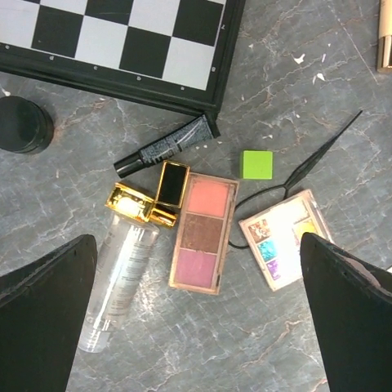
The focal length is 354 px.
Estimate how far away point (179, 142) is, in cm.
30.4
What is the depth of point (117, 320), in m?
0.295
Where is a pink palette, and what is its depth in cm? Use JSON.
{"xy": [202, 233], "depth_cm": 31.8}
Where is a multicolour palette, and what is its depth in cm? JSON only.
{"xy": [281, 241], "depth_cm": 32.2}
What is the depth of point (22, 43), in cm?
27.6
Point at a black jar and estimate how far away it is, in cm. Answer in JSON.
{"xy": [19, 124], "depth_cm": 28.5}
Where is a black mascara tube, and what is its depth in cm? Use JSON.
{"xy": [164, 147], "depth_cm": 30.3}
